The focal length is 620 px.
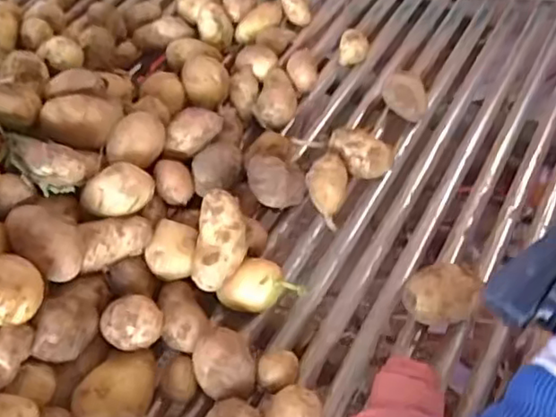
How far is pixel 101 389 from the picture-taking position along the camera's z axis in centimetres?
46.8

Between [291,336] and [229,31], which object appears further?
[229,31]

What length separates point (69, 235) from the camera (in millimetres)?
484

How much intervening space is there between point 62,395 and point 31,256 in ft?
0.35

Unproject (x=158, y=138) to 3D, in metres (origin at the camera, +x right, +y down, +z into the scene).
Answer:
(-0.109, -0.066, 0.570)

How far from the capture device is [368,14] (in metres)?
0.79

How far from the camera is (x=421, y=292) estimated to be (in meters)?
0.50

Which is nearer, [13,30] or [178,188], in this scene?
[178,188]

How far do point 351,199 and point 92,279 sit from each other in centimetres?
25.4

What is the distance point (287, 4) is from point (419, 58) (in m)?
0.17

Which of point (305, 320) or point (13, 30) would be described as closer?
point (305, 320)

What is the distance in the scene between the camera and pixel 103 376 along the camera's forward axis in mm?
475

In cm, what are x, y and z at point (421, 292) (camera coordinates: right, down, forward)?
(11.6, 6.6, 49.8)

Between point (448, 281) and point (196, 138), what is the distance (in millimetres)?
261

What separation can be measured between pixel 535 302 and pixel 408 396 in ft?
0.48

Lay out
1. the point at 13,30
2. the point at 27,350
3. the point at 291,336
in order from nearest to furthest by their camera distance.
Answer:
the point at 27,350, the point at 291,336, the point at 13,30

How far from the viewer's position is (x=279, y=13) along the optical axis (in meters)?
0.74

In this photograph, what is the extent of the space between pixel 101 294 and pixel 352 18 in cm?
50.7

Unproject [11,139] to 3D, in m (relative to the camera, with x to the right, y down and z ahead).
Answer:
(-0.222, -0.059, 0.522)

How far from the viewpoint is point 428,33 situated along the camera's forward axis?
0.74m

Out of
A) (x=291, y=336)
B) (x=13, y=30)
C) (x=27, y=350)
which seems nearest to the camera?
(x=27, y=350)

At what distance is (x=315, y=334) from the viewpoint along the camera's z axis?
1.755 ft

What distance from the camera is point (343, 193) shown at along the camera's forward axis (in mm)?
579
